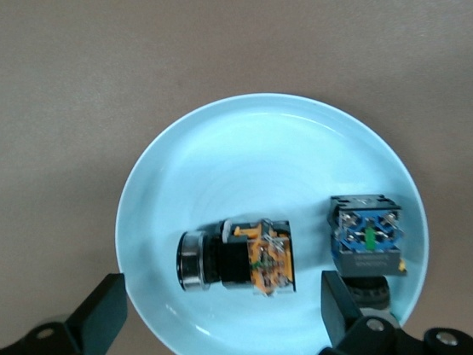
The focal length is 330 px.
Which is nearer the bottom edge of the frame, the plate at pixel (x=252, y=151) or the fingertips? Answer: the fingertips
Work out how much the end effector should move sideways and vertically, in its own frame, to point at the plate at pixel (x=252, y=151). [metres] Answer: right 0.014 m; up 0.060 m
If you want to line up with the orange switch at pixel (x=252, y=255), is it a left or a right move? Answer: right
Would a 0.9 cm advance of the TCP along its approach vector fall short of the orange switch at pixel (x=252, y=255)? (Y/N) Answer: Y
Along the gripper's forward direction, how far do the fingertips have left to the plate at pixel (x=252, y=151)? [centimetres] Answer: 4.4 cm
